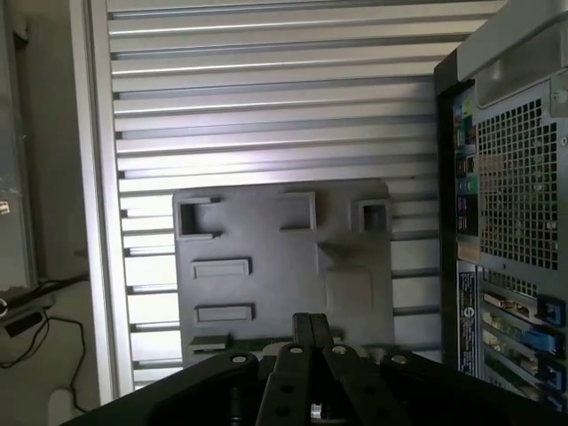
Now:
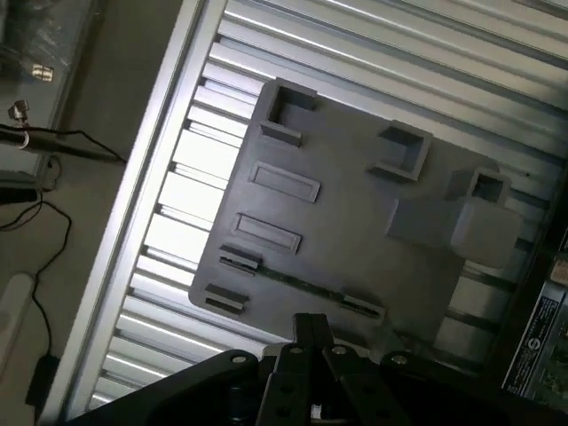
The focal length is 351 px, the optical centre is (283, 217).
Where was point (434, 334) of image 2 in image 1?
[392, 334]
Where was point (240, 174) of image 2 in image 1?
[183, 276]
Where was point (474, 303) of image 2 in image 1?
[413, 296]
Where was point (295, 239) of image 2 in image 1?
[247, 309]
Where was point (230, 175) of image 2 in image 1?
[176, 279]
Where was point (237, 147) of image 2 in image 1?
[173, 253]
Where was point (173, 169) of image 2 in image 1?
[131, 292]
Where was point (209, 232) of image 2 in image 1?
[179, 329]
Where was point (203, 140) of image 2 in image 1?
[144, 259]
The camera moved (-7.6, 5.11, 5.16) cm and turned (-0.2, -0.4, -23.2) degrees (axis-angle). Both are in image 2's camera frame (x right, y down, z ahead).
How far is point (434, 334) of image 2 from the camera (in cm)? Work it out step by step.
Same point in image 1: (392, 334)
Lens distortion: small
With the camera's turn undone = (392, 334) rotated by (0.2, 0.4, 23.2) degrees = (340, 367)
Parallax in x = 340 - 434 = -94 px
Pixels from centre = 340 - 283 = 57 px
Depth = (focal length · move right - pixels from centre · move ahead) / parallax = (351 · (-7.6) - 57 · 5.16) / (-94) = (-2667.6 - 294.12) / (-94) = -2961.72 / (-94) = 31.5 cm
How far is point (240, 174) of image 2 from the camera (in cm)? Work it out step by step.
Same point in image 1: (183, 276)
Lens distortion: small
With the camera's turn undone = (183, 276) rotated by (0.2, 0.4, 23.2) degrees = (171, 231)
Parallax in x = 171 - 240 = -69 px
Pixels from centre = 171 - 283 = -112 px
Depth = (focal length · move right - pixels from centre · move ahead) / parallax = (351 · (-7.6) - (-112) · 5.16) / (-69) = (-2667.6 - (-577.92)) / (-69) = -2089.68 / (-69) = 30.3 cm
